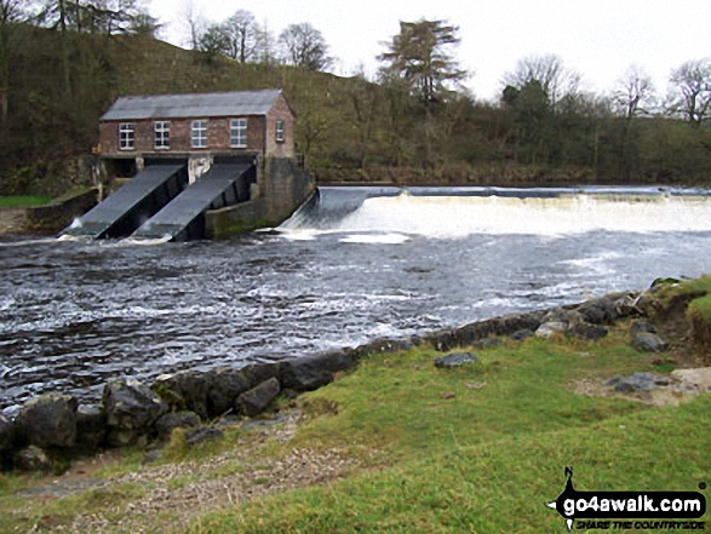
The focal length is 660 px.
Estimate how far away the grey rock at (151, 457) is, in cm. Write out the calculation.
Opposite edges: (141, 459), (163, 453)
Actual size ≈ 21.6 cm
Size in pixels = √((163 - 141)² + (459 - 453)²) = 23 px
Distance from the camera = focal length × actual size / size in pixels = 660 × 21.6 / 23 = 619.8 cm
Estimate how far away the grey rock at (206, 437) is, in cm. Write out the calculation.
Opposite edges: (186, 441), (222, 430)
Actual size ≈ 37.7 cm
Size in pixels = √((222 - 186)² + (441 - 430)²) = 38 px
Distance from the camera = focal length × actual size / size in pixels = 660 × 37.7 / 38 = 654.8 cm
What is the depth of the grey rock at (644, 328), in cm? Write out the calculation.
Opposite edges: (629, 330), (655, 328)
Actual size ≈ 36.1 cm
Size in pixels = √((655 - 629)² + (330 - 328)²) = 26 px
Distance from the camera = focal length × actual size / size in pixels = 660 × 36.1 / 26 = 916.4 cm
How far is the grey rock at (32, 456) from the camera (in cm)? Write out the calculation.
Opposite edges: (13, 460), (49, 460)
Actual size ≈ 34.9 cm
Size in pixels = 49 - 13 = 36 px
Distance from the camera = focal length × actual size / size in pixels = 660 × 34.9 / 36 = 639.8 cm
